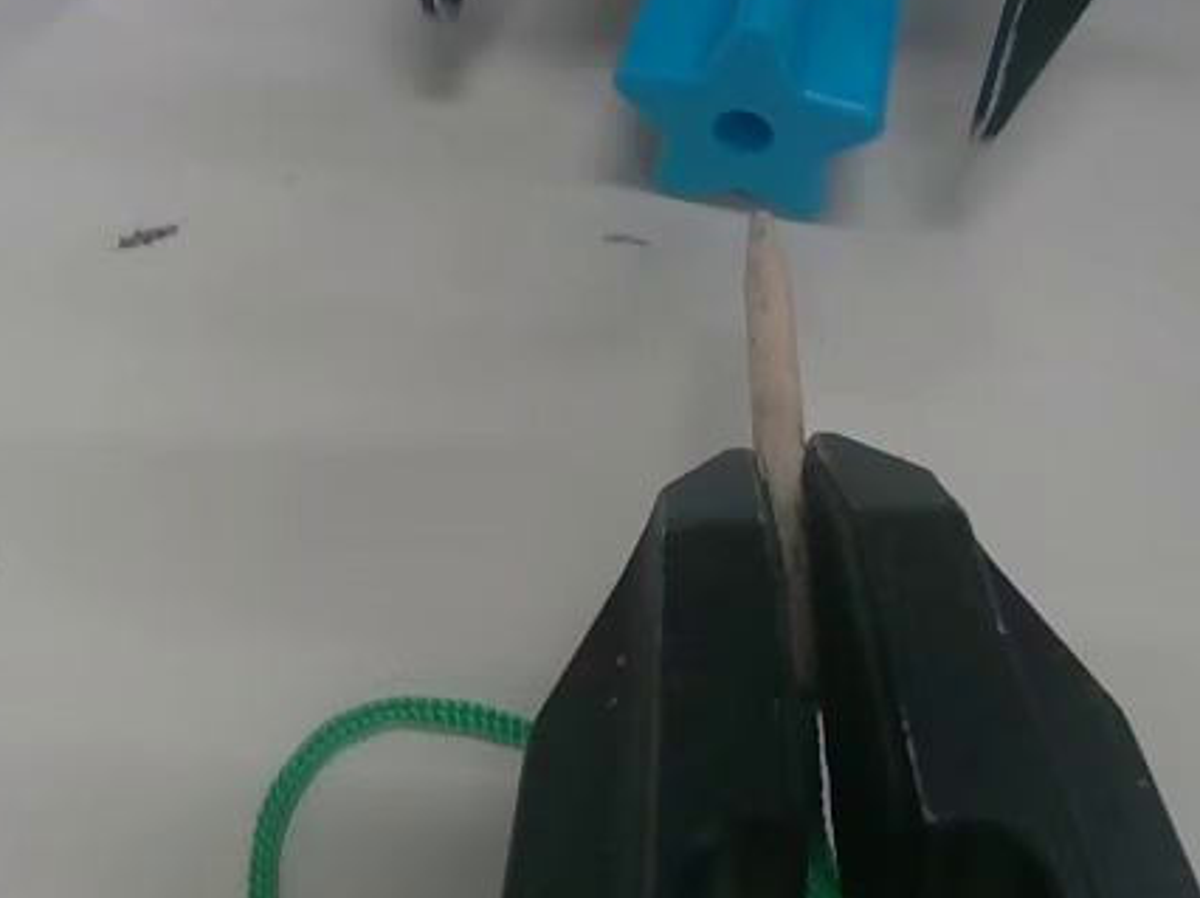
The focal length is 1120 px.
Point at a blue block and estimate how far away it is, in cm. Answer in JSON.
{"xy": [756, 60], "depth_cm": 12.8}
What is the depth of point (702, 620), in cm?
7.0
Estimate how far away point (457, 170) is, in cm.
15.1
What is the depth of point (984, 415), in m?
0.14
